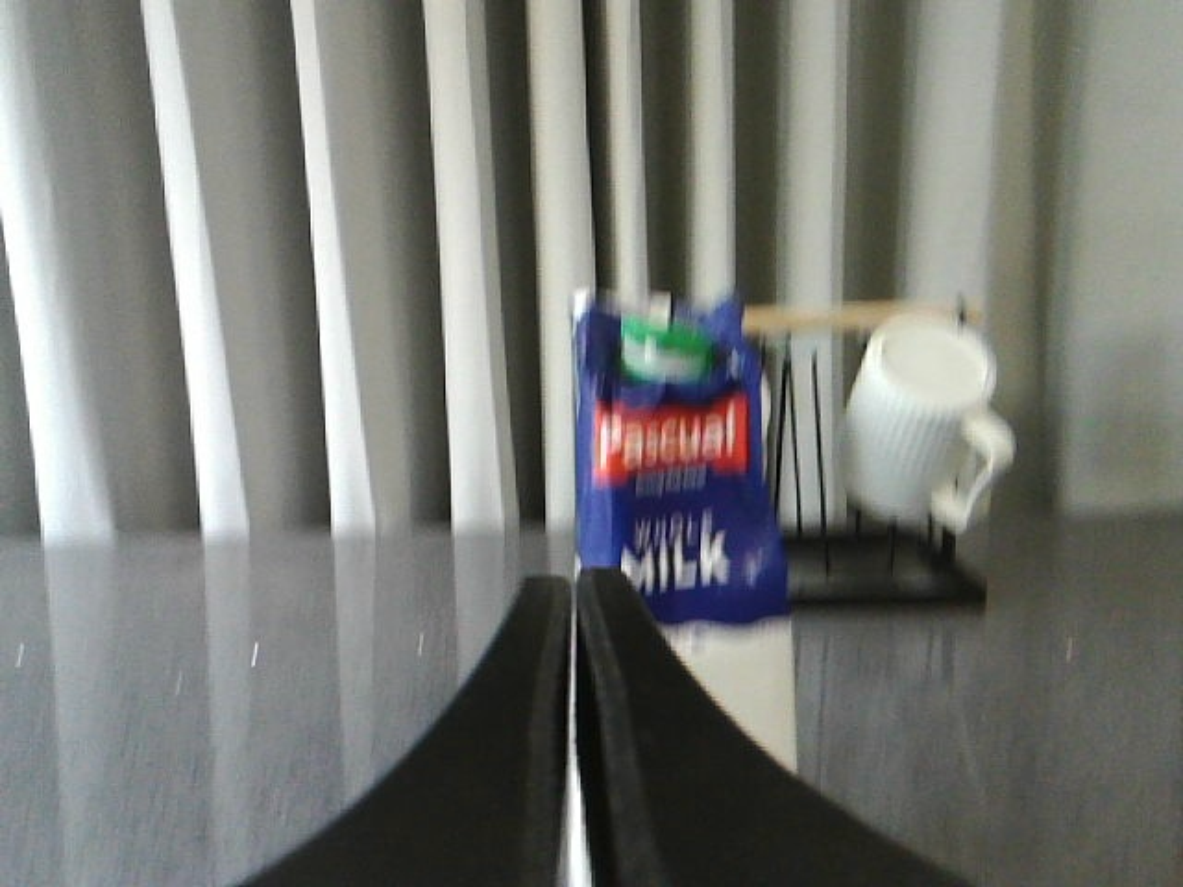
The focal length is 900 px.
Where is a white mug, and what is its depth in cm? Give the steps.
Location: (921, 416)
Endpoints: (914, 524), (949, 318)
Span in the image = sqrt((949 - 914)^2 + (524 - 318)^2) = 209 px
True span: about 13.4 cm
Distance from the camera = focal length * true span / span in the image = 900 * 13.4 / 209 = 57.7 cm
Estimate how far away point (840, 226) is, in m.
0.739
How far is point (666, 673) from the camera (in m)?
0.086
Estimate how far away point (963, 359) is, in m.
0.553
